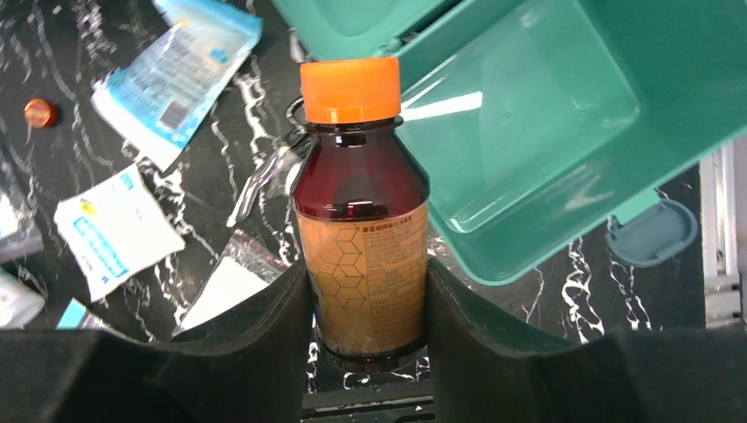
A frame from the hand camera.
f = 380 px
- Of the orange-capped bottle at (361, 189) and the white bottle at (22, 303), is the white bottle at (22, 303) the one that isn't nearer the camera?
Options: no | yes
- yes
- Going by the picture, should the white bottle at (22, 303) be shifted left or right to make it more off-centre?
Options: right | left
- left
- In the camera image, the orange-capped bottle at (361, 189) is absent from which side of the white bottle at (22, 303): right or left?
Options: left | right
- left
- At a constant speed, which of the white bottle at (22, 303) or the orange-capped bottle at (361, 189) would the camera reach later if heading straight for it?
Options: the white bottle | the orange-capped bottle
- the white bottle
